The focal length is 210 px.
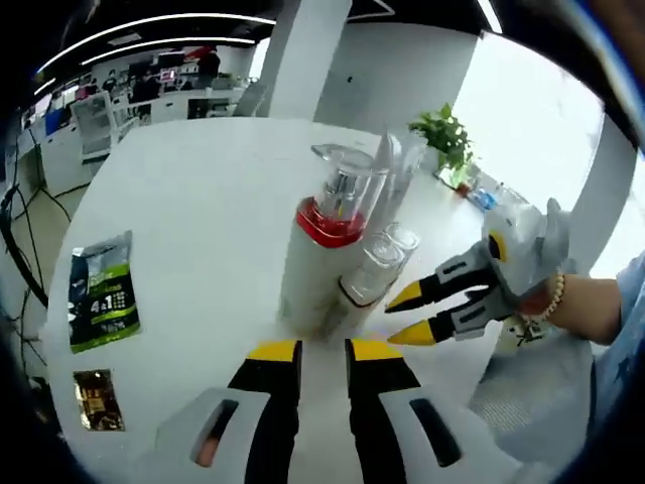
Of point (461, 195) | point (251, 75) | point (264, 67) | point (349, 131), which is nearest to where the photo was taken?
point (461, 195)

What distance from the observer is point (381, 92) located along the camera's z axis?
2.344 m

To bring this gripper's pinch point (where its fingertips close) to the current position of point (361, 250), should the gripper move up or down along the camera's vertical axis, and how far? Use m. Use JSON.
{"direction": "up", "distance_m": 0.045}

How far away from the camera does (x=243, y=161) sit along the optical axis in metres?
0.451

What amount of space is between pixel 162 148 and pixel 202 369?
0.580 m

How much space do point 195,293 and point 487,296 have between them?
0.289 meters

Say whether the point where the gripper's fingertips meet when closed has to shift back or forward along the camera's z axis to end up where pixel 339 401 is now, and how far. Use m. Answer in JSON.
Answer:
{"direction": "forward", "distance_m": 0.028}

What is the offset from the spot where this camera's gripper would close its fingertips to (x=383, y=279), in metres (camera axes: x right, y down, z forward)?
(0.041, -0.025, 0.013)

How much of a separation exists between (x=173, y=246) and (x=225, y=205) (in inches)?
4.55

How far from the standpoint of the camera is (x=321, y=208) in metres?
0.123

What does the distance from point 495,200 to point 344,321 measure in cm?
111.1

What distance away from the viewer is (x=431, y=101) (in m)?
1.927

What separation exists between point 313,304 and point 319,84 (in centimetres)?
308.6

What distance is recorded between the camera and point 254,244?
0.270m

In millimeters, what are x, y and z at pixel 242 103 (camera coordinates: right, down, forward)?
(-812, -1343, 1636)

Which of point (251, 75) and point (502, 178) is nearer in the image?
point (502, 178)

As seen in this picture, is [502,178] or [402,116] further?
[402,116]

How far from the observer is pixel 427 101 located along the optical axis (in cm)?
196.6

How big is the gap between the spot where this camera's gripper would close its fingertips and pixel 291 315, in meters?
0.064

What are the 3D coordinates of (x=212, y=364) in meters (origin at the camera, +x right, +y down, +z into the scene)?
(-0.099, 0.106, 0.143)

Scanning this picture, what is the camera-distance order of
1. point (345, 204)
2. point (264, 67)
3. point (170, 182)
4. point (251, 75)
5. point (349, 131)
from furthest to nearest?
point (251, 75), point (264, 67), point (349, 131), point (170, 182), point (345, 204)

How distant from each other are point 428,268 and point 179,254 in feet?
1.241

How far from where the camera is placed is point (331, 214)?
12.2 centimetres

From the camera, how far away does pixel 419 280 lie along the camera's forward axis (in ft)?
0.698

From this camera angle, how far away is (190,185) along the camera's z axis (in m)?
0.329

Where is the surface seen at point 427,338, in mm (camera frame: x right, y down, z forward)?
(94, 89, 167)

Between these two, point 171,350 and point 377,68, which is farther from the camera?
point 377,68
